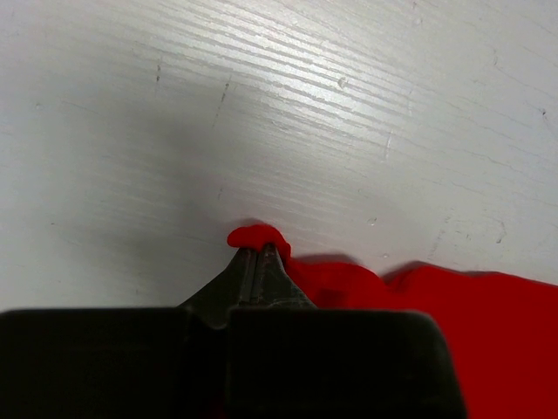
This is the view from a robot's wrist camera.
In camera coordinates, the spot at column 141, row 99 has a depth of 5.0 in.
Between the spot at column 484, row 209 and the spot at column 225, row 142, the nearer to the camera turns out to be the spot at column 225, row 142.
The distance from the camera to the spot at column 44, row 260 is 5.6 in.
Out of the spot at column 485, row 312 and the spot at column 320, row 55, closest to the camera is the spot at column 320, row 55.
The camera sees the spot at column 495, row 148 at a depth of 5.8 in.
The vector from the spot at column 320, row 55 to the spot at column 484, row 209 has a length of 4.0 in.
